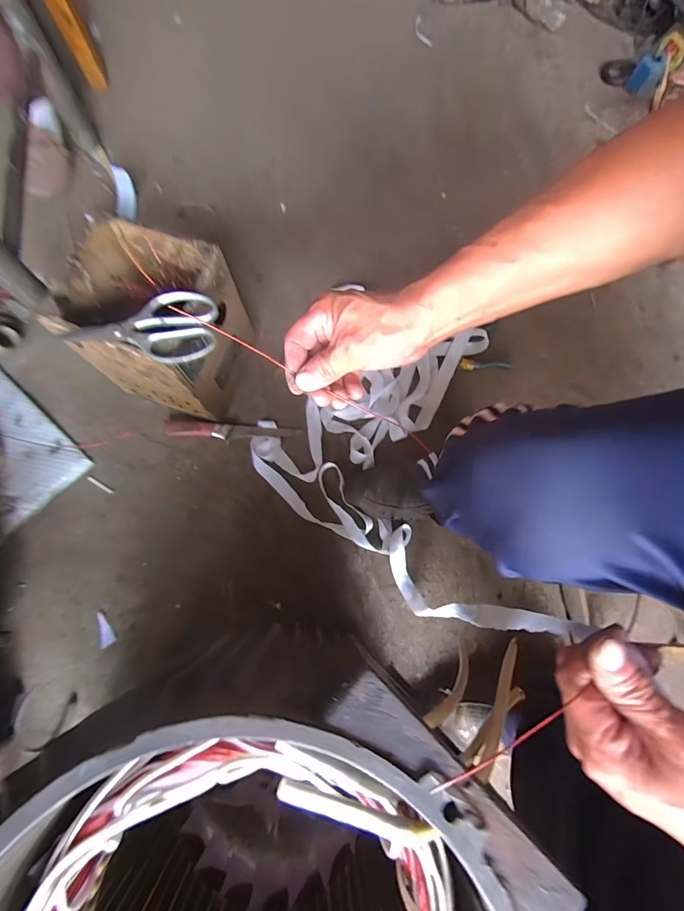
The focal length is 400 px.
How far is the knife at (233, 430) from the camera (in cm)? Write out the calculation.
Edge pixels: (165, 425), (297, 435)
Physical size across the line of sight: about 24.2 cm
Size in pixels = sqrt((297 - 165)^2 + (435 - 425)^2) = 132 px
Distance from the camera = focal length * physical size / size in pixels = 400 * 24.2 / 132 = 73.3 cm
